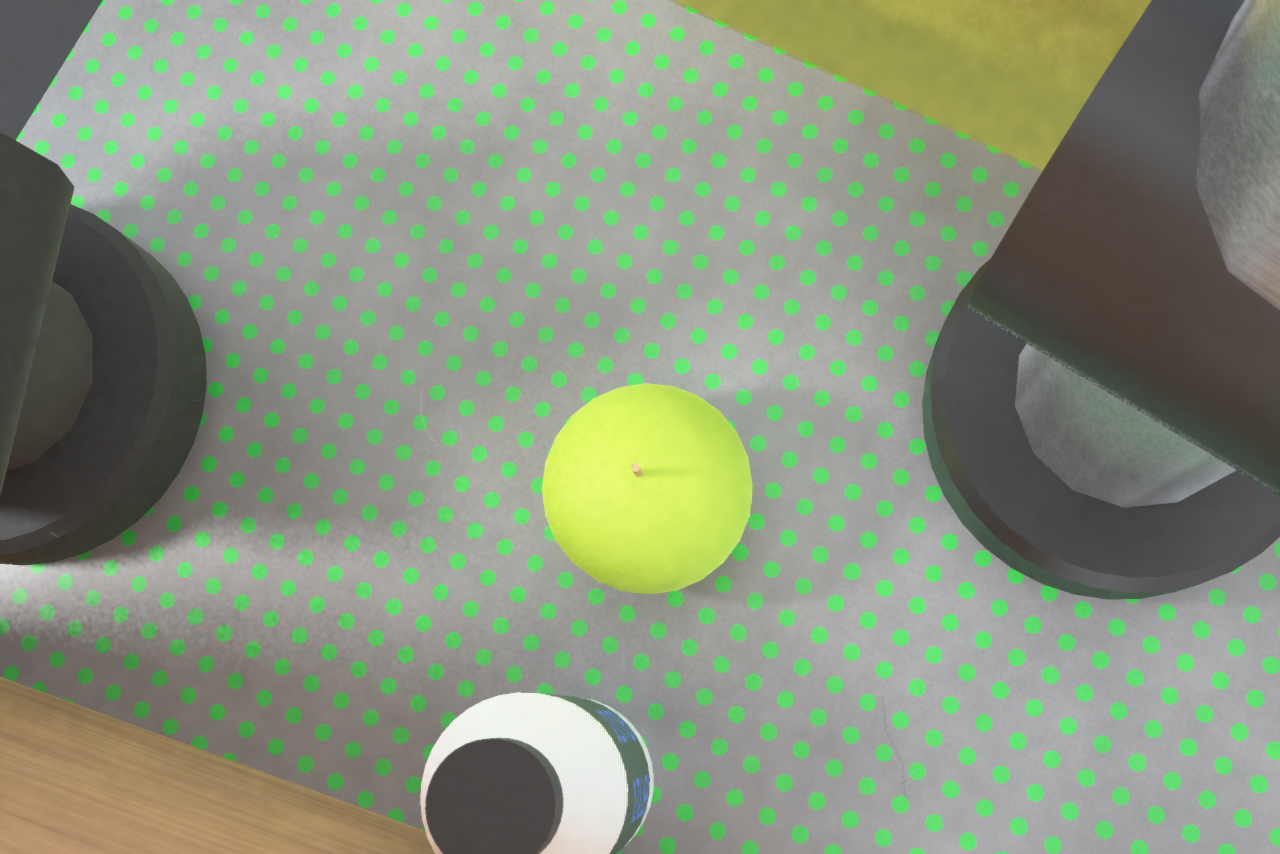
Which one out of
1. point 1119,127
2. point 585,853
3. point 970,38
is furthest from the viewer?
point 970,38

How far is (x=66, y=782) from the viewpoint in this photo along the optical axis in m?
0.362

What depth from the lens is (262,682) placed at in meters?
0.488

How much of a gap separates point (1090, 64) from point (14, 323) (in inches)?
14.97

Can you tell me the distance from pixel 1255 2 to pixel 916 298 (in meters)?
0.246

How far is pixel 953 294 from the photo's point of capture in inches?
19.33

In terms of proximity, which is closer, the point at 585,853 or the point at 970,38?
the point at 585,853

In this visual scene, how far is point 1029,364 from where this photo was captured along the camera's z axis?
425 mm

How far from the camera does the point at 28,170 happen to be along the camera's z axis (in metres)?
0.406

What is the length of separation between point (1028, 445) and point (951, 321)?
44 mm

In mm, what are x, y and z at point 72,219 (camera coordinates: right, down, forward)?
(-184, -67, 487)

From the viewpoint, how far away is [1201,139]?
26.6cm

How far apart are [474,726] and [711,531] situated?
0.098m

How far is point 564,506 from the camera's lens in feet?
1.440

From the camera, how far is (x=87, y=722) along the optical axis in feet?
1.518

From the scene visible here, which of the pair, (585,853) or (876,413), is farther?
(876,413)

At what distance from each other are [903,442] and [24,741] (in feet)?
0.896

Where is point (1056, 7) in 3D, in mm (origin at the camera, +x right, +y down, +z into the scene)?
(146, -147, 528)

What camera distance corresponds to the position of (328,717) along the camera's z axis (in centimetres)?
48.4

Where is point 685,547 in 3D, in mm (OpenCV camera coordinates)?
(13, 35, 433)

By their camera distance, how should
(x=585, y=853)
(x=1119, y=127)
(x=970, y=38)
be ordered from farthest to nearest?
(x=970, y=38) > (x=585, y=853) > (x=1119, y=127)

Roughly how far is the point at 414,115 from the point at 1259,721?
1.108ft
